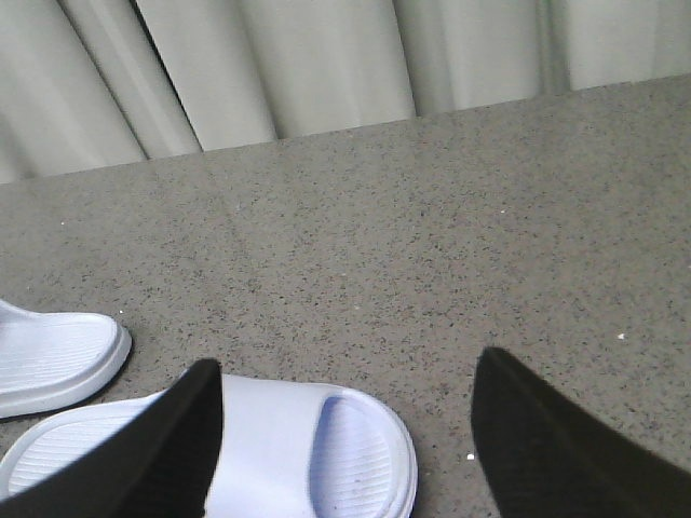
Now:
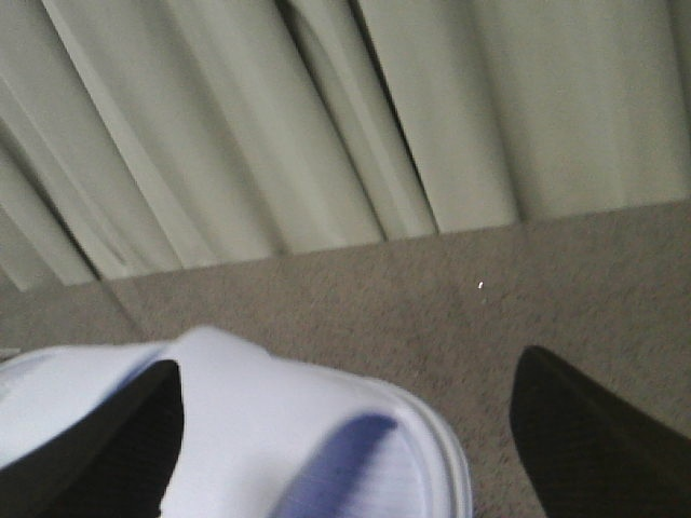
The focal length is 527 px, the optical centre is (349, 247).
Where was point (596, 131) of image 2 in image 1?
[334, 52]
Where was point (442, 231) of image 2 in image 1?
[204, 148]
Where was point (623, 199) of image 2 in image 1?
[359, 117]
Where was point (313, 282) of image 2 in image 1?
[64, 202]
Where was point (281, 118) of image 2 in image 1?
[11, 16]
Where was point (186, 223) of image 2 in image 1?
out of view
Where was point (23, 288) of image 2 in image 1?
out of view
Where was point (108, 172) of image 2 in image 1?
out of view
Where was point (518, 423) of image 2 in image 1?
on the gripper
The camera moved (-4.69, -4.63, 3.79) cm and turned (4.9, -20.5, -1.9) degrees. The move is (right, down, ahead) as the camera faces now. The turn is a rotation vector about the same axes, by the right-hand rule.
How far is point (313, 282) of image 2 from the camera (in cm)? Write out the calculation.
Same point in image 1: (64, 202)
Lens distortion: small
With the camera's turn undone = (64, 202) rotated by (-4.9, 20.5, 1.9) degrees = (277, 245)
Disparity in y = 245 - 282 = -37 px
Pixels from centre = 245 - 247 = -2 px
Depth = (focal length * move down - pixels from centre * move ahead) / disparity = (527 * (-4.63) - (-2) * 3.79) / (-37) = (-2440.01 - (-7.58)) / (-37) = -2432.43 / (-37) = 65.7 cm
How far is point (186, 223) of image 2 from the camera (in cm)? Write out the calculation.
Same point in image 1: out of view, so can't triangulate
Estimated depth: about 79.9 cm
